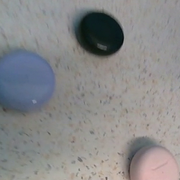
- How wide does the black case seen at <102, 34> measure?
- About 47 mm.
